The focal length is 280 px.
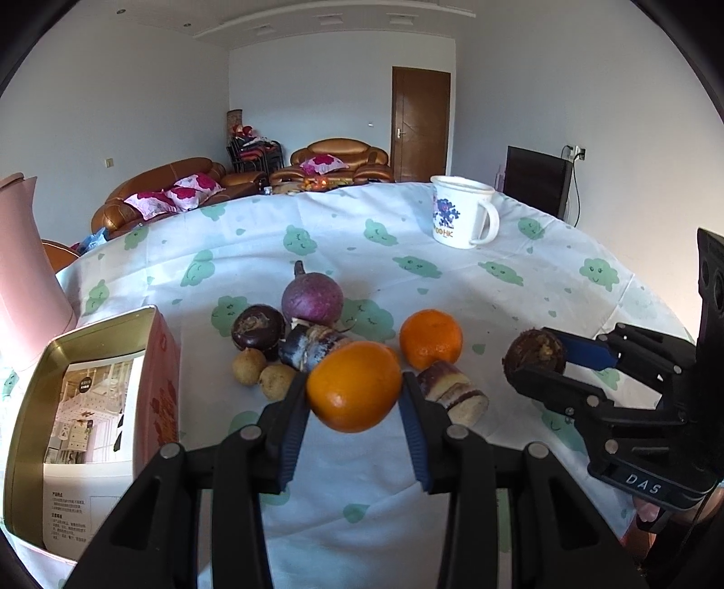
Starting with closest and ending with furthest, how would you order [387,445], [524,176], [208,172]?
[387,445], [524,176], [208,172]

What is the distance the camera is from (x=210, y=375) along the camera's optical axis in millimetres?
188

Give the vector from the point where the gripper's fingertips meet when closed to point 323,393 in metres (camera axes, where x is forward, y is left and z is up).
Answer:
(-0.034, 0.011, 0.005)

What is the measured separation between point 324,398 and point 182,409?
0.136m

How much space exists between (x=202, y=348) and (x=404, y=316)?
182mm

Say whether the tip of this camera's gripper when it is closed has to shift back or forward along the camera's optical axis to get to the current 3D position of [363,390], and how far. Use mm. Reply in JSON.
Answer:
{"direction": "back", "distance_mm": 34}

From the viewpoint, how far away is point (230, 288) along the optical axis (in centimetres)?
28.9

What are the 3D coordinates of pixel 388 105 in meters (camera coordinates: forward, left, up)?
(3.257, -0.512, 3.024)

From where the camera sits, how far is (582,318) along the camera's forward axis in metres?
0.246

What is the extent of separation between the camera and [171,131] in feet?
7.459

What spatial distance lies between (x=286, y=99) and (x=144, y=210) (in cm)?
294.6

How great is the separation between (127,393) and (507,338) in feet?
1.091

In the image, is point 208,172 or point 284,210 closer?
point 284,210

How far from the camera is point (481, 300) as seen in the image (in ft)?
0.892

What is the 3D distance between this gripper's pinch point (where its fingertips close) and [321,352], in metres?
0.044

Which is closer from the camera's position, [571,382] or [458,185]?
[571,382]

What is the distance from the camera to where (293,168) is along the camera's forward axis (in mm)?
3136

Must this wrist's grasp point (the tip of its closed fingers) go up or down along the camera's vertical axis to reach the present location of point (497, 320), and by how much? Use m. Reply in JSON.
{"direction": "up", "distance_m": 0.025}

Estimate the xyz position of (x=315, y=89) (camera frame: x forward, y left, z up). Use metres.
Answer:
(3.147, 0.579, 3.287)

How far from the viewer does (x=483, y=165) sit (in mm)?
2741

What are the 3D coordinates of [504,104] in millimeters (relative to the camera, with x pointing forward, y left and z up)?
(1966, -1570, 2143)

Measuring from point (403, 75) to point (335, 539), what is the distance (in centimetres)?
464.3

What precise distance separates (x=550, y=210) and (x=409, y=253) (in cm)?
137.9

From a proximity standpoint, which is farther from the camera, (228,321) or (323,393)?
(228,321)

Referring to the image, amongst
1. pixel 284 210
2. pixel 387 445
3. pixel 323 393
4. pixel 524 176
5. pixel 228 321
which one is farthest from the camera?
pixel 524 176

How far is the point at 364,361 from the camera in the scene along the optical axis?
0.337 feet

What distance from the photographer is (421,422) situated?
3.28 inches
